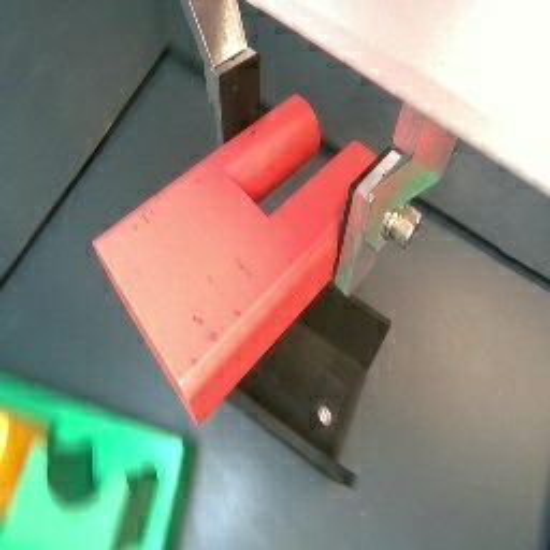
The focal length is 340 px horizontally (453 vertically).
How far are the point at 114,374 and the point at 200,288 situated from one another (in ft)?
0.723

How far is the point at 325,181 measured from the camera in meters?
0.147

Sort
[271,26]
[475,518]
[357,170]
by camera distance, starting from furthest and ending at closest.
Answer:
1. [271,26]
2. [475,518]
3. [357,170]

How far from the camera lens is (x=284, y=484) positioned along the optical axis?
0.277 metres

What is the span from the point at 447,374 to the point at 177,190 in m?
0.275

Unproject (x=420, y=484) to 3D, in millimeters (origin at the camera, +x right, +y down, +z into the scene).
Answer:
(126, 130, 278)

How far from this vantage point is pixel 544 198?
1.019 ft

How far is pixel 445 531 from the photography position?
0.883 feet

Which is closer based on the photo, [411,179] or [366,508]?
[411,179]

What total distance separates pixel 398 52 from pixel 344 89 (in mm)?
304

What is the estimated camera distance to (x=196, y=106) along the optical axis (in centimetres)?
38.3

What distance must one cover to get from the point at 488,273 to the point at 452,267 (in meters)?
0.037

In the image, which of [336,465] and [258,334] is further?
[336,465]

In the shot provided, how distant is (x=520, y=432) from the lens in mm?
291

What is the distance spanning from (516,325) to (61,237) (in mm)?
449

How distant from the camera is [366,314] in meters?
0.281

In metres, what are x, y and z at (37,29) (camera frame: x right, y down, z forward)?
(-0.217, -0.175, 0.313)

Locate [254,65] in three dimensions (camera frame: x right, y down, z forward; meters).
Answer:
(-0.007, -0.074, 0.157)

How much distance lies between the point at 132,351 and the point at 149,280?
20.8cm

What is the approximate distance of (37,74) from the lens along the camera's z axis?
31.6 centimetres

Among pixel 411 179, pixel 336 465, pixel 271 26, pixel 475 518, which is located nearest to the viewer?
pixel 411 179

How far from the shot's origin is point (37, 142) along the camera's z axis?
32.1cm
